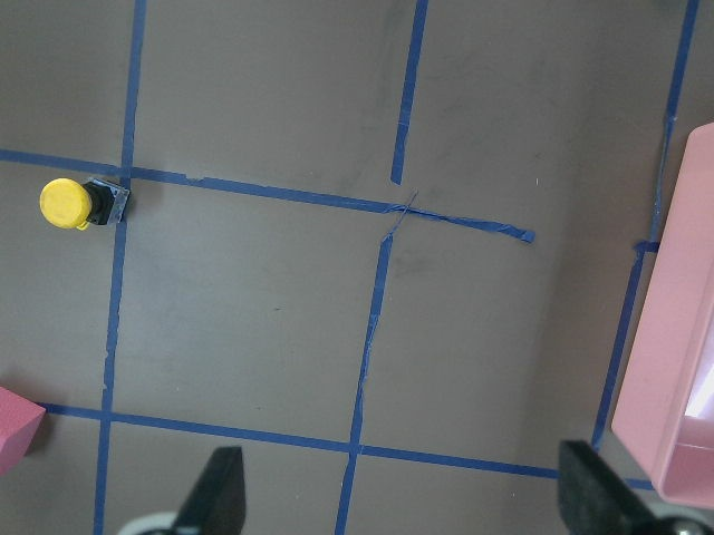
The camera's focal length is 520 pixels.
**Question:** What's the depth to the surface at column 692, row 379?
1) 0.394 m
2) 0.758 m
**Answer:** 1) 0.394 m

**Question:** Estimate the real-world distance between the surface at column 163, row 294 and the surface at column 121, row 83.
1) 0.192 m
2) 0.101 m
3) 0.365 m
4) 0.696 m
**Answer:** 1) 0.192 m

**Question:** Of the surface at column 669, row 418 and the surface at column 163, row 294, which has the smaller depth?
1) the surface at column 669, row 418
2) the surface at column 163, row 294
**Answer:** 1) the surface at column 669, row 418

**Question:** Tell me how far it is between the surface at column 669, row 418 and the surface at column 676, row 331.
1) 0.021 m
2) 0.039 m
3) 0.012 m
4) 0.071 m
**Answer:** 4) 0.071 m

